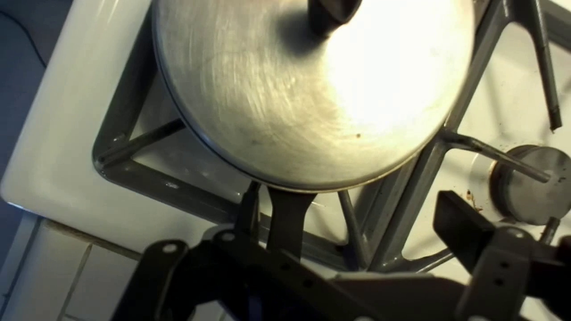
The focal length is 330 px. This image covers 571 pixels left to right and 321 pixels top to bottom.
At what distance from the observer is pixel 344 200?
0.785 feet

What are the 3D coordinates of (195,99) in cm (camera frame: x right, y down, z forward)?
(-4.3, -2.9, 15.3)

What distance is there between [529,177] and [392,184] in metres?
0.12

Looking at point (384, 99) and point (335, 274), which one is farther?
point (335, 274)

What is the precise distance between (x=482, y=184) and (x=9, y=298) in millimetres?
410

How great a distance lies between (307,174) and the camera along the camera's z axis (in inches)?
6.29

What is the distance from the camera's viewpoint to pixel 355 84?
15.5 centimetres

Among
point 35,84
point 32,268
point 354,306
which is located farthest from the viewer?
point 35,84

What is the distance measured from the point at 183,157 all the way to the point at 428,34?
190mm

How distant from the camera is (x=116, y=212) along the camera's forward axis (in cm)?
24.6

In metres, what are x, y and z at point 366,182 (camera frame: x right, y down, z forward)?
(0.040, 0.010, 0.165)

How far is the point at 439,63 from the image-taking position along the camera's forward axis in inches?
6.29

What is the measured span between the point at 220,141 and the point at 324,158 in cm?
5.1

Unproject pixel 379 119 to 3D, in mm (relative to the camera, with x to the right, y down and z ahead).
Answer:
(45, -21, 159)

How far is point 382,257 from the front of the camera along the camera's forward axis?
0.26m

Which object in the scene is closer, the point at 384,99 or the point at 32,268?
the point at 384,99

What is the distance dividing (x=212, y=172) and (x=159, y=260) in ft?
0.54

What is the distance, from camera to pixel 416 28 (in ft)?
0.51

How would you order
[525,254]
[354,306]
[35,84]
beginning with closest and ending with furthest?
1. [354,306]
2. [525,254]
3. [35,84]

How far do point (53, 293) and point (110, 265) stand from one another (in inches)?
1.80

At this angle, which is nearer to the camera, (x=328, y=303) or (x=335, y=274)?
(x=328, y=303)

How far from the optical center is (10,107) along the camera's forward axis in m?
1.13

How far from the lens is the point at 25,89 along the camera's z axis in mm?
1128
